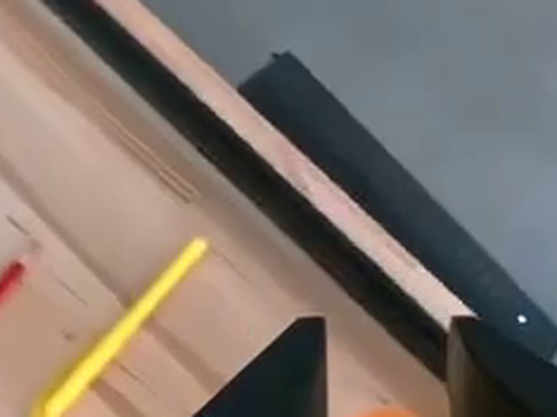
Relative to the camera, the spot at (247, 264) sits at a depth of 46.1 centimetres.
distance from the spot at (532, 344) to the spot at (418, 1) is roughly 95.2 centimetres
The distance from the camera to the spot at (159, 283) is 44.9 centimetres.
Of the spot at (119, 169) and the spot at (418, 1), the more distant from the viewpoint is the spot at (418, 1).
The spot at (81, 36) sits 50.2 centimetres from the camera.
